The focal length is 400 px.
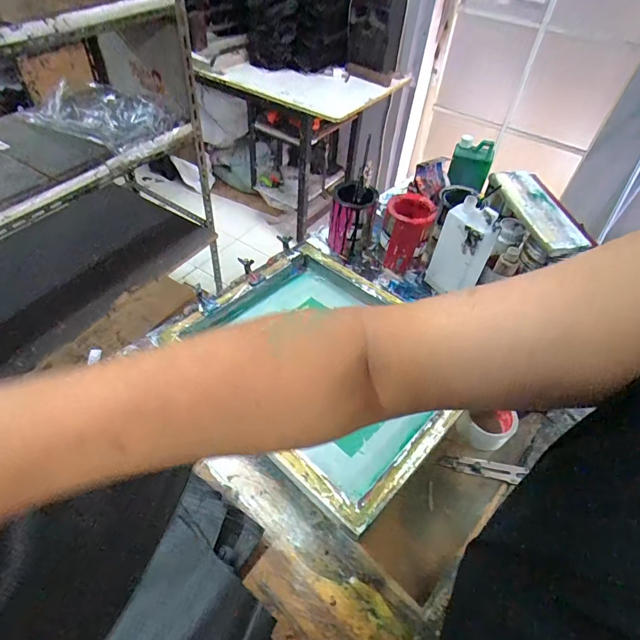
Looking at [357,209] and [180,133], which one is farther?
[180,133]

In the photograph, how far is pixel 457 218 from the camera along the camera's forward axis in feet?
2.54

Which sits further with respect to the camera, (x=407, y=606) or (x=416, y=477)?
(x=416, y=477)

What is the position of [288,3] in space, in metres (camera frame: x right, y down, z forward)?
(-0.154, -1.526, 1.950)

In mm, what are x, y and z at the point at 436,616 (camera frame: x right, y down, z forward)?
(159, 404, 550)

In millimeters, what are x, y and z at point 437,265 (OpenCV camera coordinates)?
(262, -120, 898)

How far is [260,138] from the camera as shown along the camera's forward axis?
2.27m

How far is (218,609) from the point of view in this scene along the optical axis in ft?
1.70

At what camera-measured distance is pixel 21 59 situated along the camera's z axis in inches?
72.73

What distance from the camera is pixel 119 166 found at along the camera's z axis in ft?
3.80

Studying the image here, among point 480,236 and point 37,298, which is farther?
point 37,298

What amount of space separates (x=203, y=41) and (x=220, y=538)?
6.967 feet

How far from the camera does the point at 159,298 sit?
2016 mm

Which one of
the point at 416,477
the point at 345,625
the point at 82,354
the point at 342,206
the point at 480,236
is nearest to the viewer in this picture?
the point at 345,625

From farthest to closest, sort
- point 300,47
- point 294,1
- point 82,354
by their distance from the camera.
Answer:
point 300,47 > point 294,1 > point 82,354

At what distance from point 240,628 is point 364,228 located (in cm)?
79.2

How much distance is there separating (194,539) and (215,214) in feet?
6.66

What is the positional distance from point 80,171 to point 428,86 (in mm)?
2044

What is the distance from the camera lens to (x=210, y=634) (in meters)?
0.50

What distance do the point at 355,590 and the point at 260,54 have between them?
272.4 centimetres

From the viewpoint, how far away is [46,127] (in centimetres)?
125.4

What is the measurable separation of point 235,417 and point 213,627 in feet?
1.49

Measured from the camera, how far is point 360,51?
2097mm
